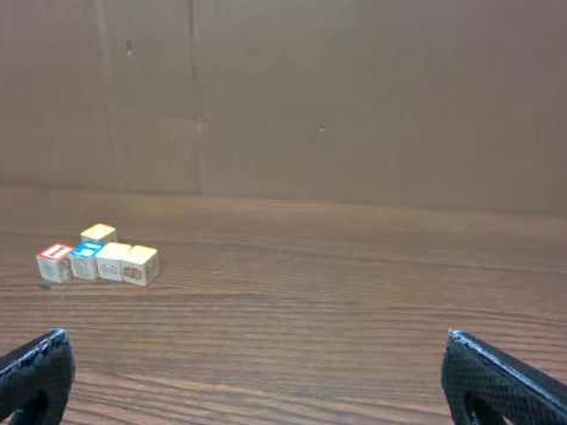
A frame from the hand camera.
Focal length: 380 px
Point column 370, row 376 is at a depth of 12.6 in.
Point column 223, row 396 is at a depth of 11.6 in.
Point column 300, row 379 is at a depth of 12.3 in.
